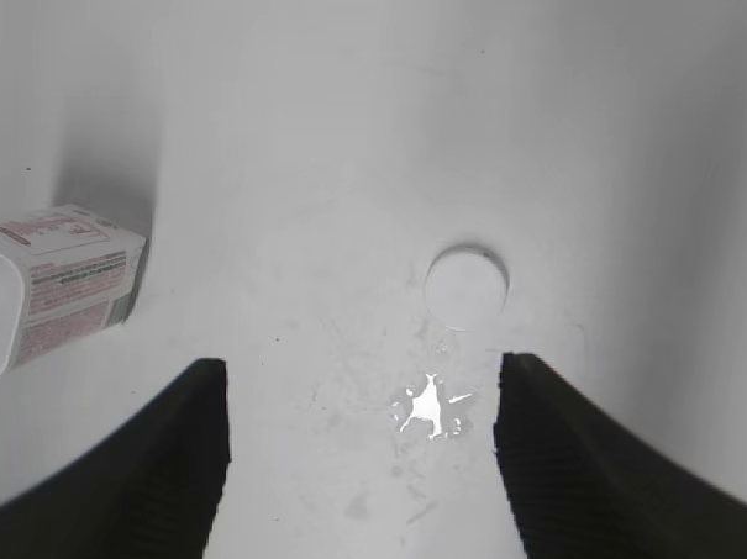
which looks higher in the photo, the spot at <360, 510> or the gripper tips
The gripper tips.

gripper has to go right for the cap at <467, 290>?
Yes.

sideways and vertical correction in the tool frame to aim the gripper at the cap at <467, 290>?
53 mm right and 55 mm down.

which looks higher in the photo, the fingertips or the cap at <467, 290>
The cap at <467, 290>.

